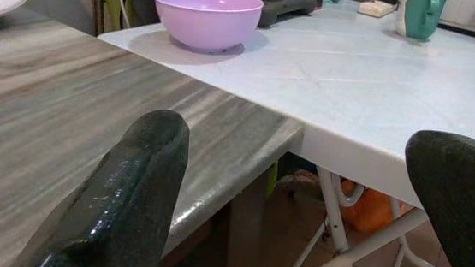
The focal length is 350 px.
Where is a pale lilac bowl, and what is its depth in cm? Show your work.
Location: (206, 19)
Endpoints: (158, 13), (256, 25)
Span in pixels = sqrt((256 - 158)^2 + (25 - 13)^2) = 99 px
True span: about 12.6 cm
Distance from the camera = focal length * true span / span in pixels = 350 * 12.6 / 99 = 44.5 cm
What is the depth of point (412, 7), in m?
0.658
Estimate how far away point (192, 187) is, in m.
0.227
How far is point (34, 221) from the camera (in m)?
0.186
